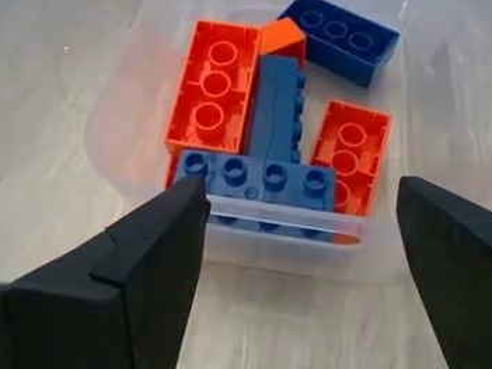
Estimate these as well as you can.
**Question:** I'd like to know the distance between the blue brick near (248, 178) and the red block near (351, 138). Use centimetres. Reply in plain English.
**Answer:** Measured in 3D, the distance from the blue brick near (248, 178) to the red block near (351, 138) is 6.8 cm.

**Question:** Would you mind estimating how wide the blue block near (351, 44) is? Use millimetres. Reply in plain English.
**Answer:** The blue block near (351, 44) is roughly 33 mm across.

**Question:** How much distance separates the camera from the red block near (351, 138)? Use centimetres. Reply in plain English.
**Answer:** The red block near (351, 138) has a depth from the camera of 22.0 cm.

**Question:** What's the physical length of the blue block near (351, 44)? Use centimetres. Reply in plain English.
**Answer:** In real life, the blue block near (351, 44) is about 6.7 cm long.

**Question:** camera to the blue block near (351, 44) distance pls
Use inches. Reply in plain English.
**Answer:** The blue block near (351, 44) appears at a camera distance of 9.7 in.

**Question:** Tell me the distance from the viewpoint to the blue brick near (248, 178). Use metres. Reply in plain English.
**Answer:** Measured from the camera, the blue brick near (248, 178) is 0.177 m away.

